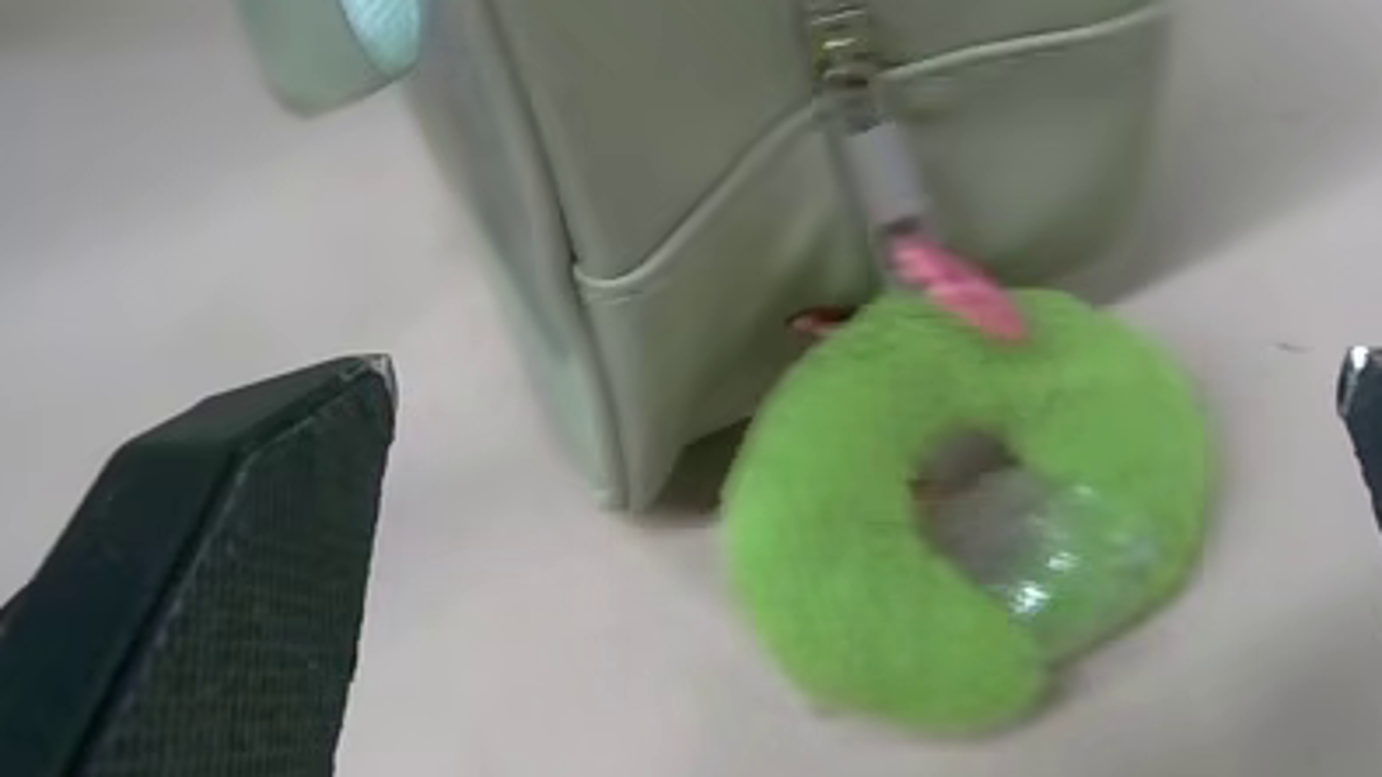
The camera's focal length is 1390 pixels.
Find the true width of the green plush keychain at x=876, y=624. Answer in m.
Roughly 0.071 m.

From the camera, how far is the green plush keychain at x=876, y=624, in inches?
It's about 7.0 in away.

